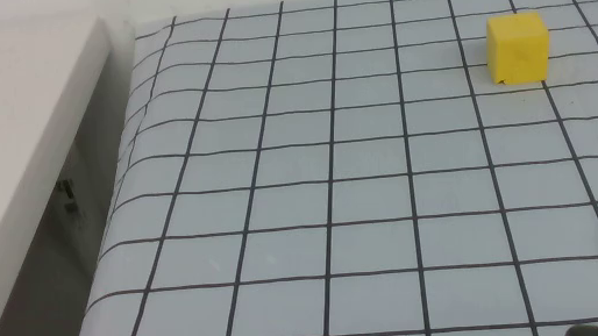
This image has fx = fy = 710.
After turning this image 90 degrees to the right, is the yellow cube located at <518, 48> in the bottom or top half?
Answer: Bottom
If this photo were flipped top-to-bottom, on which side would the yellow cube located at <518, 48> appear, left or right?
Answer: Right
